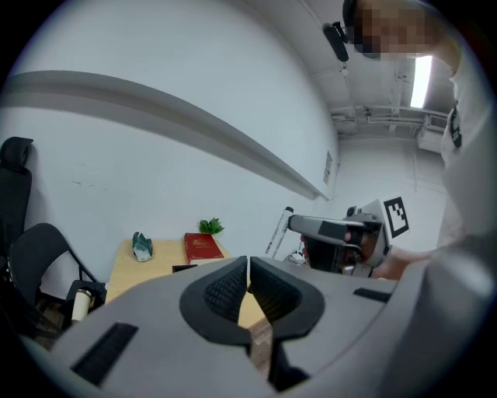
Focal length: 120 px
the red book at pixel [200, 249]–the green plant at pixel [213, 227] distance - 0.216m
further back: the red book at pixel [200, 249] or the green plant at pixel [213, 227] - The green plant
